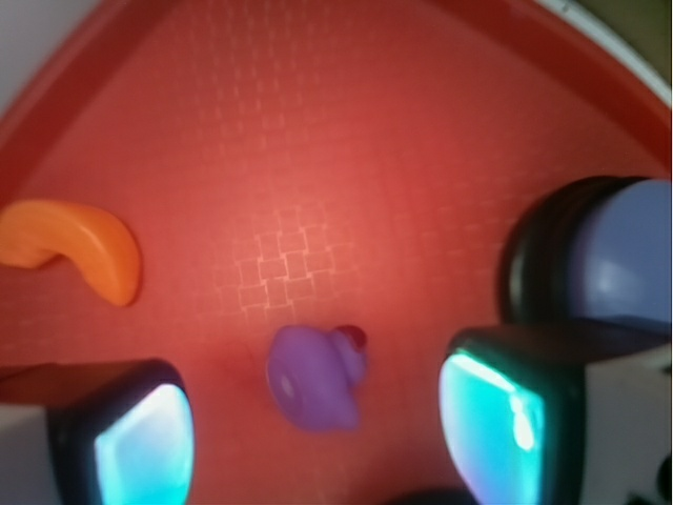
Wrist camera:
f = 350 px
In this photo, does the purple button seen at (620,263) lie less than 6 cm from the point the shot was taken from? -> no
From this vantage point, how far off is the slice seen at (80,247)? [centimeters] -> 11.6 cm
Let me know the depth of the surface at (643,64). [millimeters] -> 150 mm
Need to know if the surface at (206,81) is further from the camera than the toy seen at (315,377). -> yes
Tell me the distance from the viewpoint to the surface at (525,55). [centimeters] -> 14.0 cm
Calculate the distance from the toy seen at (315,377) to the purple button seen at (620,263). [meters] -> 0.091 m
